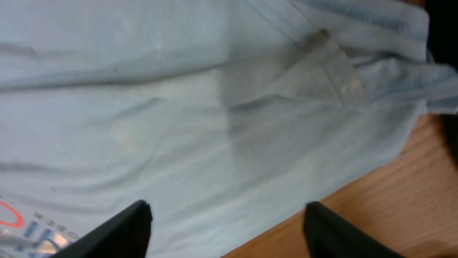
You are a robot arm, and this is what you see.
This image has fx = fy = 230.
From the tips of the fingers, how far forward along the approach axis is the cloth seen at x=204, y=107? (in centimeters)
The cloth seen at x=204, y=107: 10.4 centimeters.
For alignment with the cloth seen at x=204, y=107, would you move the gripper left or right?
Left for the cloth seen at x=204, y=107.
